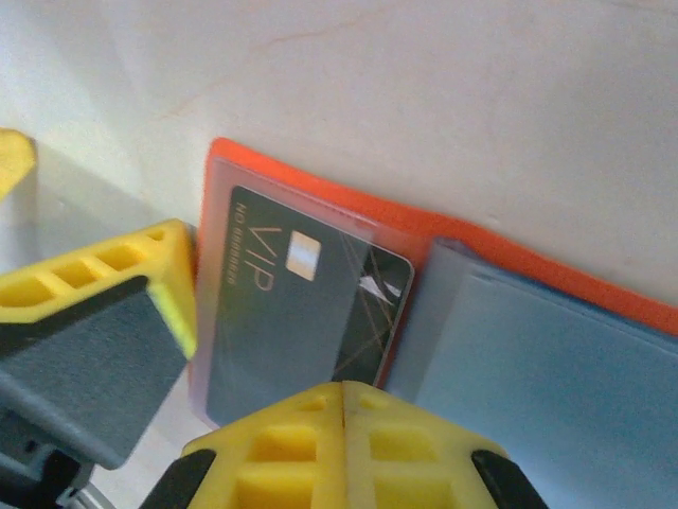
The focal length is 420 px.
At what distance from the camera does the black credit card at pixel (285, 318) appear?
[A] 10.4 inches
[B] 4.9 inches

B

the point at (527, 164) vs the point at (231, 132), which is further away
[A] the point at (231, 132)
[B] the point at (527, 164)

A

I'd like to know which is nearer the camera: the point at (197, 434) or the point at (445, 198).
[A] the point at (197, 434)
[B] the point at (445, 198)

B

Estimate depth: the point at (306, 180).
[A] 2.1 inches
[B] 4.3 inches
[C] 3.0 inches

B

